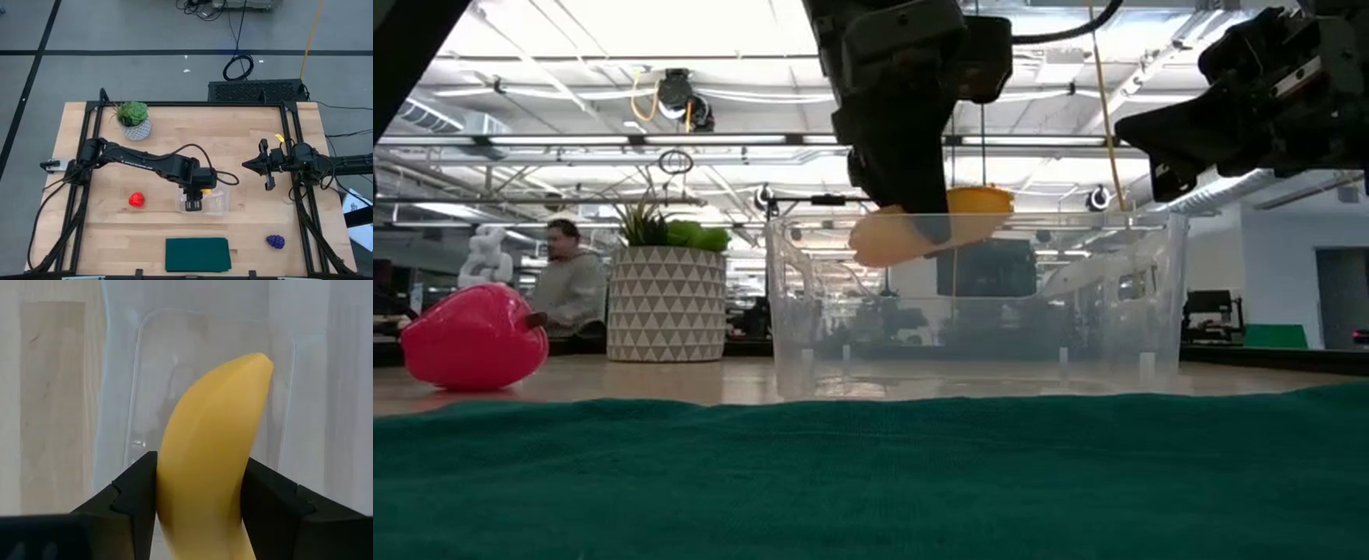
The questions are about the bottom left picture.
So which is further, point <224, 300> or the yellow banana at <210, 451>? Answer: point <224, 300>
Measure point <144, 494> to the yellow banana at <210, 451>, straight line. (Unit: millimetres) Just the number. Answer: 22
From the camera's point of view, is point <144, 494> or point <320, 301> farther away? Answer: point <320, 301>
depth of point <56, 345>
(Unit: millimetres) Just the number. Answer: 177
